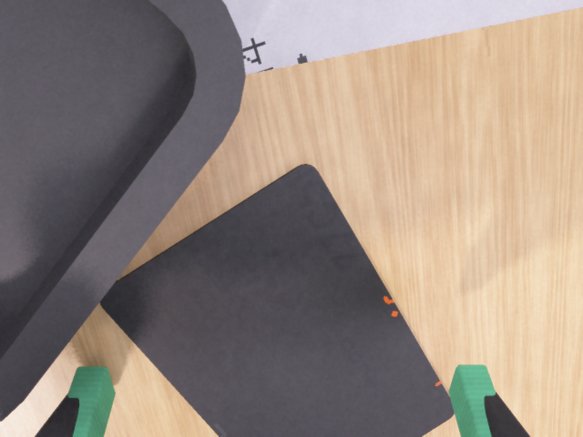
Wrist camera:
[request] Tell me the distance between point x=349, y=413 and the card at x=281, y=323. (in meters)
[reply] 0.035 meters.
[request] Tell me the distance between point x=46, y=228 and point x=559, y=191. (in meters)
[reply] 0.116 meters.
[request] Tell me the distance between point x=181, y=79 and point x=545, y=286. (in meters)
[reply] 0.105 meters.
